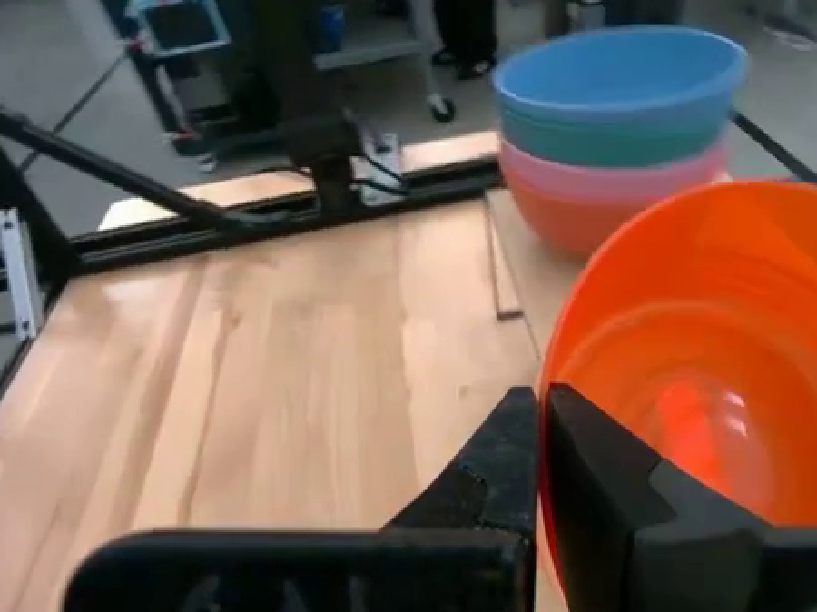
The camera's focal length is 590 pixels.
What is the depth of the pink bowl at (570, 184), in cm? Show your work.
True size ≈ 13.2 cm
Edge pixels: (507, 170), (723, 170)
Size in pixels = 723 − 507 = 216 px
Depth = focal length × true size / size in pixels = 590 × 13.2 / 216 = 36.1 cm
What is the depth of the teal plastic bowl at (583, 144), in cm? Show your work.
True size ≈ 12.2 cm
Edge pixels: (504, 135), (710, 145)
Size in pixels = √((710 − 504)² + (145 − 135)²) = 206 px
Depth = focal length × true size / size in pixels = 590 × 12.2 / 206 = 34.9 cm
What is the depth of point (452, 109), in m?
2.97
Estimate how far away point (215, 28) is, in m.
2.58
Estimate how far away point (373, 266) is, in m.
0.70
